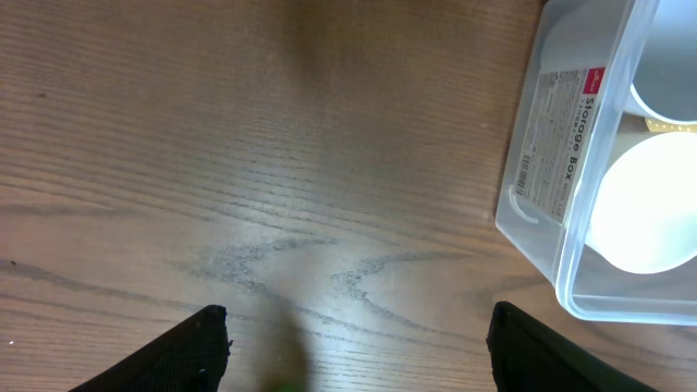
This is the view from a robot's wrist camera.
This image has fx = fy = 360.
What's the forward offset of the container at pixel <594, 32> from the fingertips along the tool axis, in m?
Something like 0.124 meters.

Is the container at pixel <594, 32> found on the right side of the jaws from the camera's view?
yes

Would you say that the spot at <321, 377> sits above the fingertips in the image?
No.

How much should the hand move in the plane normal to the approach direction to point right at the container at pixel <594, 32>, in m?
Shift 0.123 meters right and 0.069 meters up.

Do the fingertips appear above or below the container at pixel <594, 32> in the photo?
In the photo, the fingertips are below the container at pixel <594, 32>.

